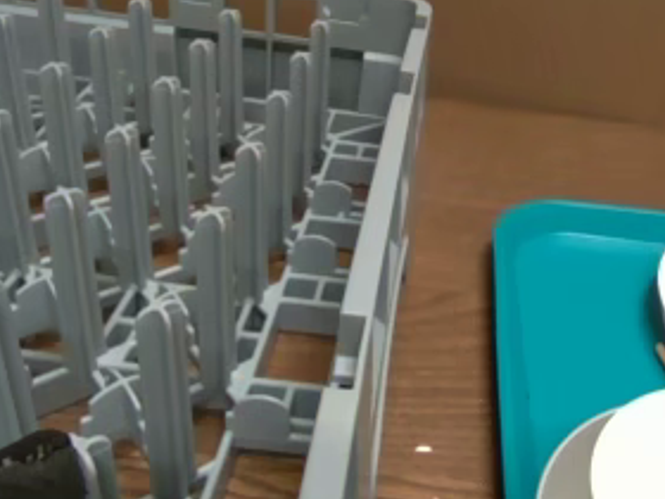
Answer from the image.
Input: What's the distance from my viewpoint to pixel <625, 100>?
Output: 58.2 centimeters
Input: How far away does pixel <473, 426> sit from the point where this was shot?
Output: 32.6 centimeters
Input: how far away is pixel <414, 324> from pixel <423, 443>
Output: 7.4 centimeters
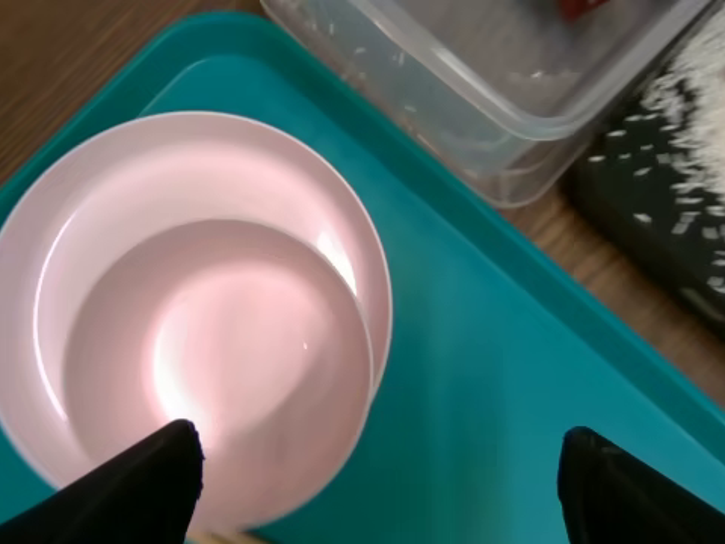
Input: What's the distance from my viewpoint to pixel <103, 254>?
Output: 24.0 centimeters
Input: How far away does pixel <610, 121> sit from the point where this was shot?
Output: 25.1 centimeters
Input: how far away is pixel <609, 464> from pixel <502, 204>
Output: 17.7 centimeters
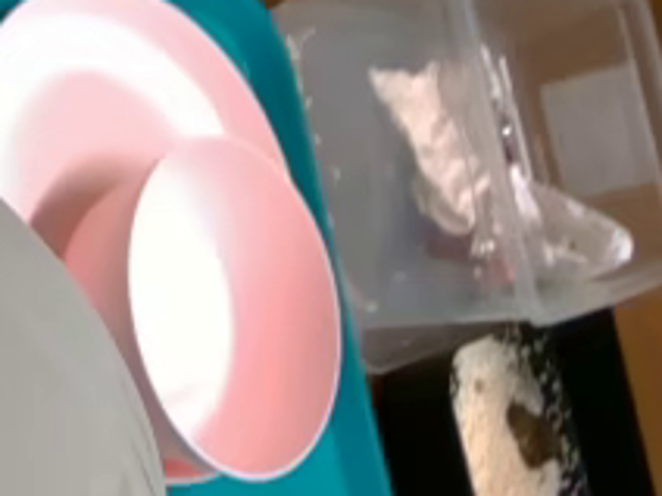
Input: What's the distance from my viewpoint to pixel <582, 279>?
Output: 60.7 centimeters
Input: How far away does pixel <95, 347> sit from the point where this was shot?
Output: 9.0 centimeters
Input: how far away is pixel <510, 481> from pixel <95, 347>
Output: 56.4 centimeters
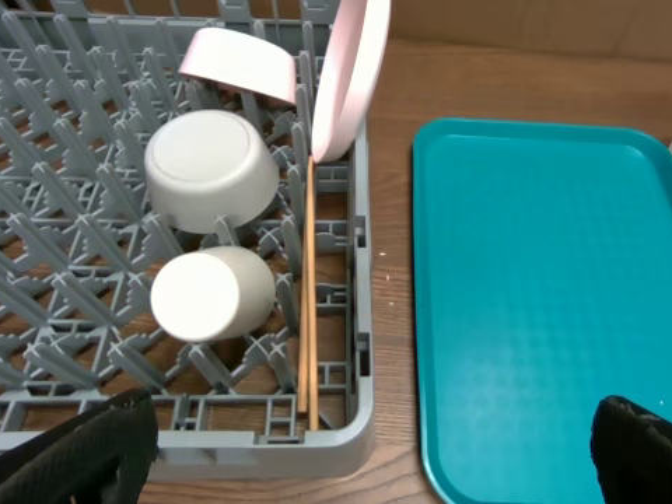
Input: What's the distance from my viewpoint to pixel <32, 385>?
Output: 37.4 centimeters
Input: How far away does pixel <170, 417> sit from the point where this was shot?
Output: 36.2 centimeters
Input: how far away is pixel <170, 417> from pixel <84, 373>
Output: 7.4 centimeters
